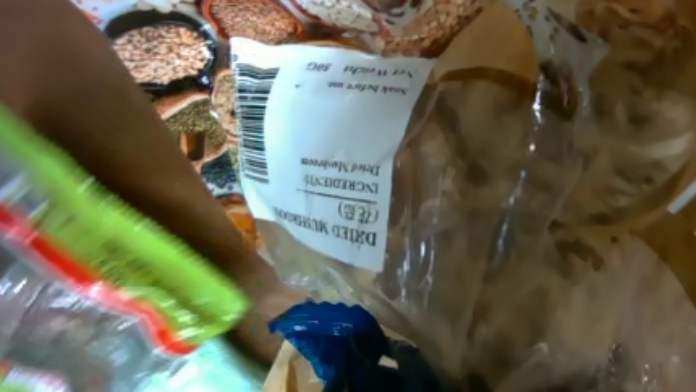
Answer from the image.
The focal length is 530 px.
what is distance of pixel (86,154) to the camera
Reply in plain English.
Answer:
Looking through the camera, pixel (86,154) is about 26.4 cm away.
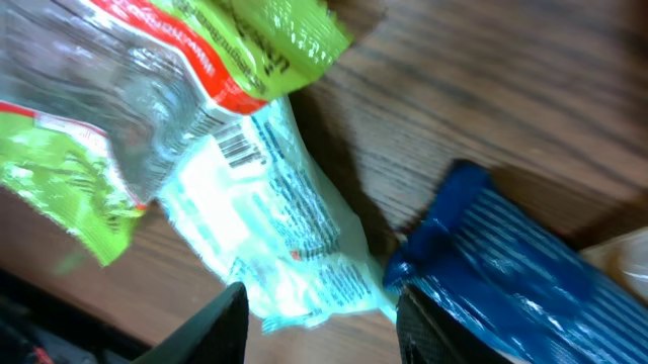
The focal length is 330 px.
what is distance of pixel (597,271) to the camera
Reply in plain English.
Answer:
Looking through the camera, pixel (597,271) is about 11.3 cm away.
